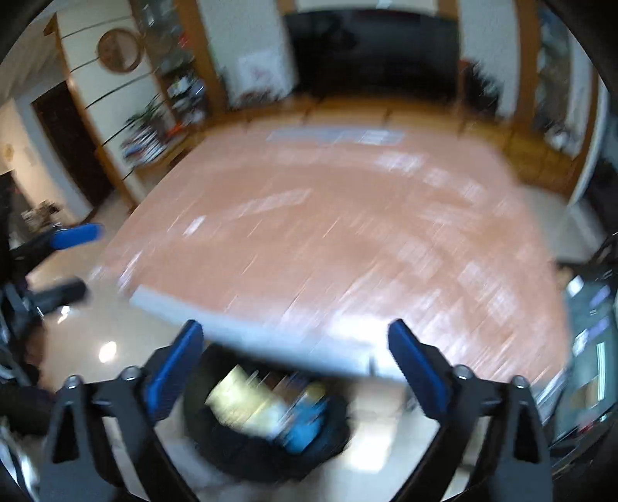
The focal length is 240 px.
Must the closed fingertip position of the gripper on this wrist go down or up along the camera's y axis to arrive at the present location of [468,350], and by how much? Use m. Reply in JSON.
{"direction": "down", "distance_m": 0.041}

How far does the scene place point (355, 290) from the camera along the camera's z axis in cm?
21.6

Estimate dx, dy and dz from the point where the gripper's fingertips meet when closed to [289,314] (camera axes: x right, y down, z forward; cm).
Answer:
(-0.9, 1.3, 8.4)

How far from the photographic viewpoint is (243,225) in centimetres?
29.8

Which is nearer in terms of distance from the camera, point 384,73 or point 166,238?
point 166,238

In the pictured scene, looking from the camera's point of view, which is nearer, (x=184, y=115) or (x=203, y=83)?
(x=203, y=83)

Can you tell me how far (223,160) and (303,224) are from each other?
0.279 meters

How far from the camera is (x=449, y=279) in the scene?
0.658 feet

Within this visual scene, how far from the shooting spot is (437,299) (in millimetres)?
192

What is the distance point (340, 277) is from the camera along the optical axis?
0.227 meters

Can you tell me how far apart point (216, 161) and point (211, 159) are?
2.4cm

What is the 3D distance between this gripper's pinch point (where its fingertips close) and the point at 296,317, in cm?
8.3

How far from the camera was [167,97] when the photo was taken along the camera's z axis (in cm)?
172.7

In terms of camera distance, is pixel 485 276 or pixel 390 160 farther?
pixel 390 160

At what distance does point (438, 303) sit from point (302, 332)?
128 millimetres

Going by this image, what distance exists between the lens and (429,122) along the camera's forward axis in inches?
50.70

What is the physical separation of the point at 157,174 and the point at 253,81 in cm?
121.0

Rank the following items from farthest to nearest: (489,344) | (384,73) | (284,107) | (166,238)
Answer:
(284,107), (384,73), (166,238), (489,344)

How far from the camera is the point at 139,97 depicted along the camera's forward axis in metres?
1.411

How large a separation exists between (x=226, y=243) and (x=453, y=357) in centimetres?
27.4

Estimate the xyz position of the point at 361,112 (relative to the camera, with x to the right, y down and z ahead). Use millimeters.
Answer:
(446, -1038, 1395)

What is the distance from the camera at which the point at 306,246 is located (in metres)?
0.258

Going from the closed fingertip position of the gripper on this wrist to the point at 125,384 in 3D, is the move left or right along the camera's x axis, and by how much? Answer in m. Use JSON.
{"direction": "left", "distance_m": 0.061}

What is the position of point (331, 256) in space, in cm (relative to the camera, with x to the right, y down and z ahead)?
(3.4, -0.4, 24.4)

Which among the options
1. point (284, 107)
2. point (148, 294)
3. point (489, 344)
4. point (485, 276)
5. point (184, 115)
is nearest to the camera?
point (489, 344)

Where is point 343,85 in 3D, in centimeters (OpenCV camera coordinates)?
(34.1, -130.9, 139.6)

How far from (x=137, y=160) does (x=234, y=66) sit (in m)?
1.239
